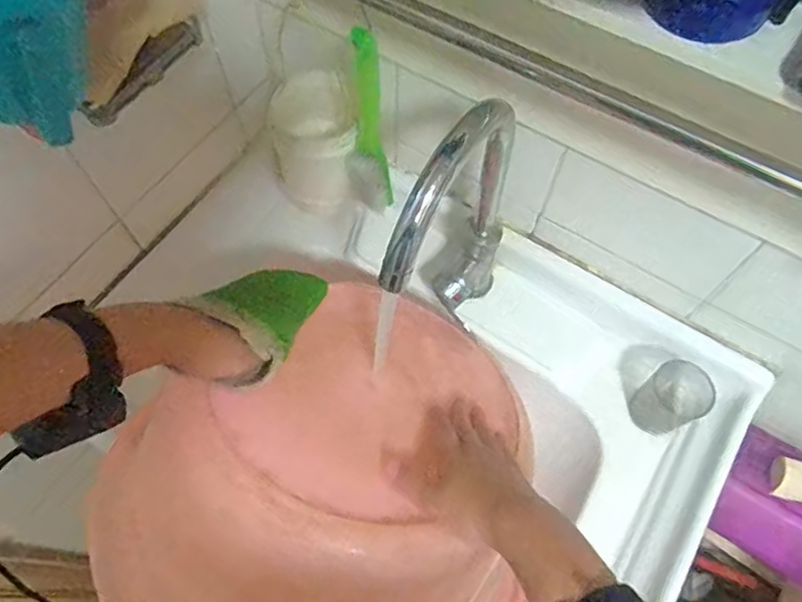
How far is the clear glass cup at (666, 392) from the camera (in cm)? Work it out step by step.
Edges: (703, 369), (643, 430)
Physical size ≈ 9.7 cm
Apparent size = √((703 − 643)² + (430 − 369)²) = 86 px
Focal length ≈ 610 px
Depth = focal length × physical size / apparent size = 610 × 9.7 / 86 = 68.8 cm
